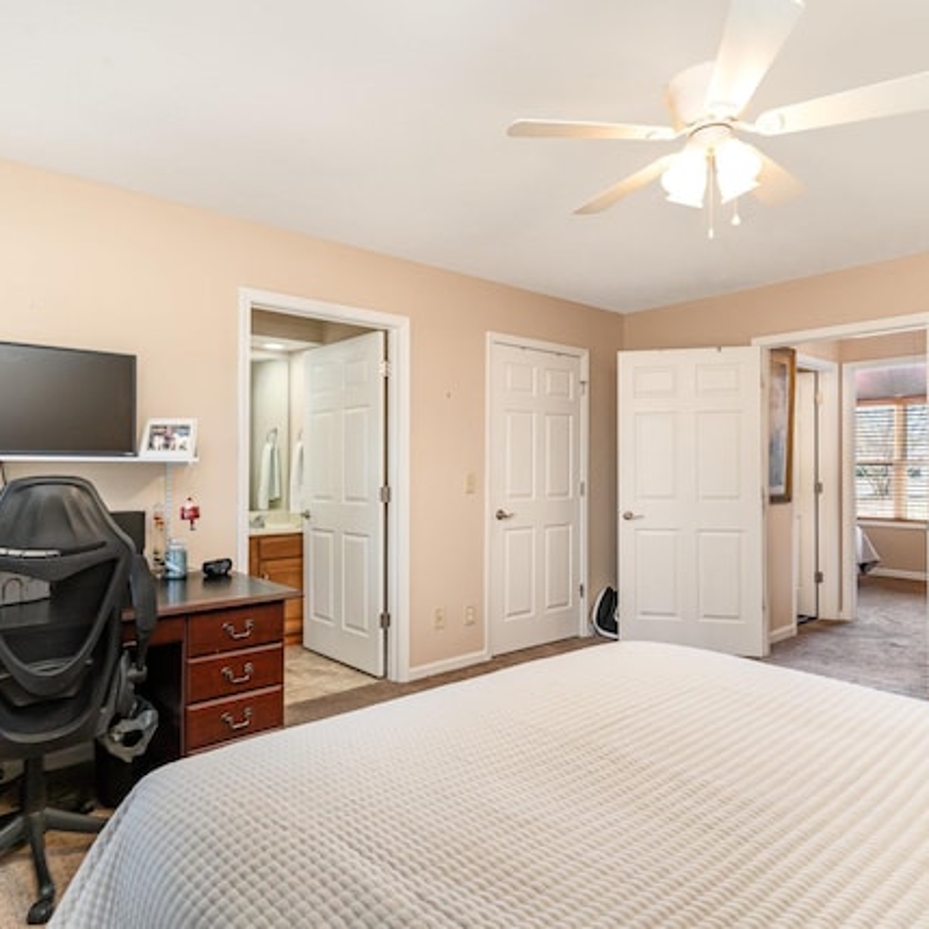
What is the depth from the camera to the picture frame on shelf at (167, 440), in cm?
281.2
